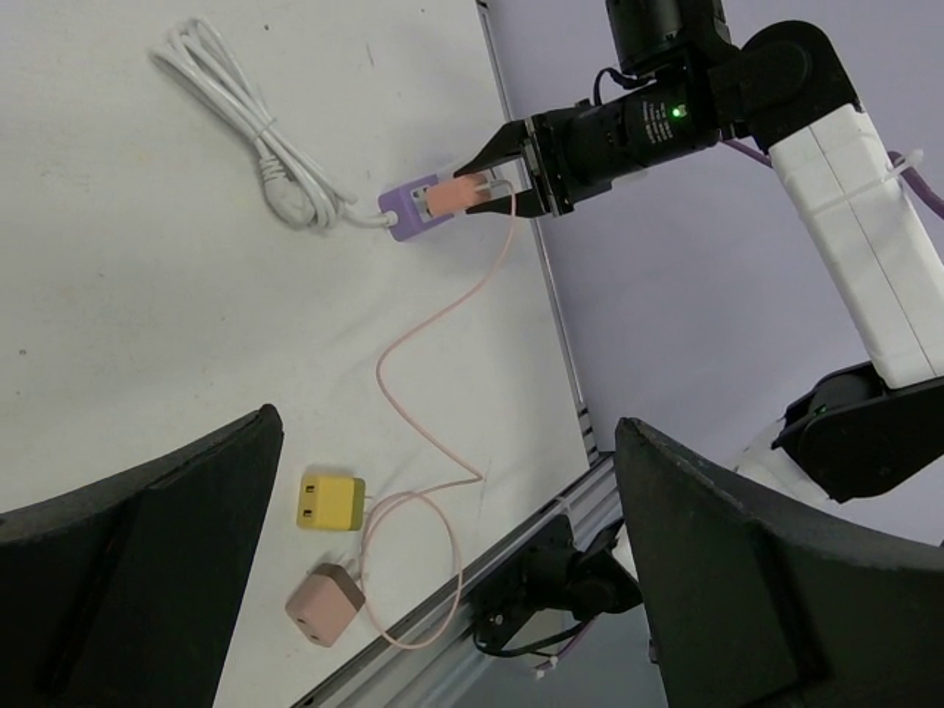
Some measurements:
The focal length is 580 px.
As pictured, are the gripper fingers to the right or the left of the yellow plug? right
relative to the yellow plug, is the purple power strip down or up in the photo up
In terms of horizontal position, is the gripper to the right of the purple power strip? yes
